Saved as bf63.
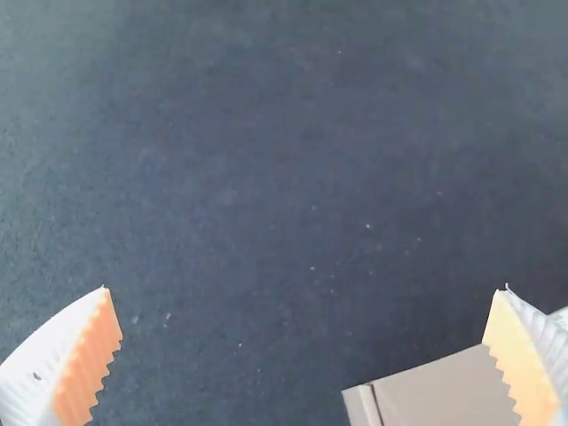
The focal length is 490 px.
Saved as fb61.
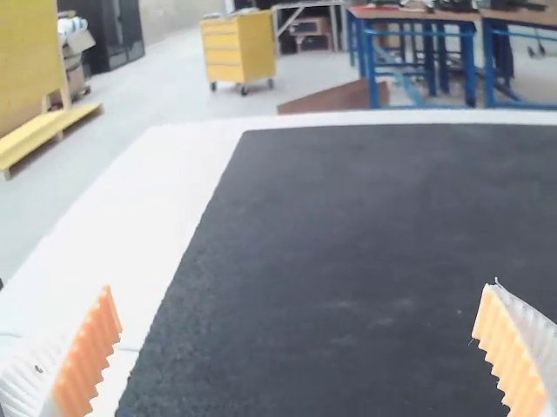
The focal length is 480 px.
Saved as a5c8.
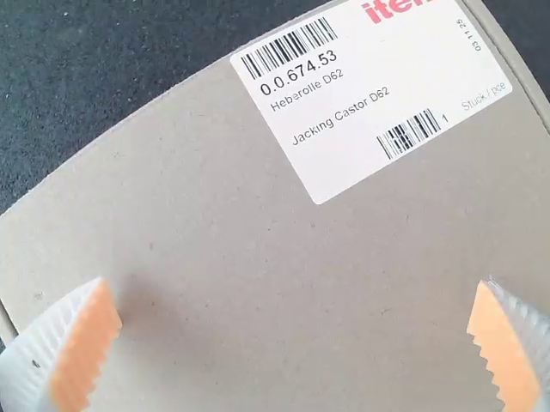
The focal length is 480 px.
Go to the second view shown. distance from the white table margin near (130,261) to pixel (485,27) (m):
3.091
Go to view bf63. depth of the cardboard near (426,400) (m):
0.235
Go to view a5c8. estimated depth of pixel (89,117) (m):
0.199
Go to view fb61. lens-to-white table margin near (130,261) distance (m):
0.565
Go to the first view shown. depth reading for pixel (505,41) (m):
0.467
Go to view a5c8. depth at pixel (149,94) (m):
0.202
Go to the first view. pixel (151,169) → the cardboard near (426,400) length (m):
0.277
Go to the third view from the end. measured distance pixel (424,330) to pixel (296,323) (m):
0.094
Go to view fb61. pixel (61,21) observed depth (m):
5.032
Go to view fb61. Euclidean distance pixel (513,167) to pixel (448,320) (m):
0.414
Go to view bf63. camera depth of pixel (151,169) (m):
0.384
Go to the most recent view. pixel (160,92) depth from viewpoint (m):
0.203
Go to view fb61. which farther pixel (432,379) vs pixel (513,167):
pixel (513,167)
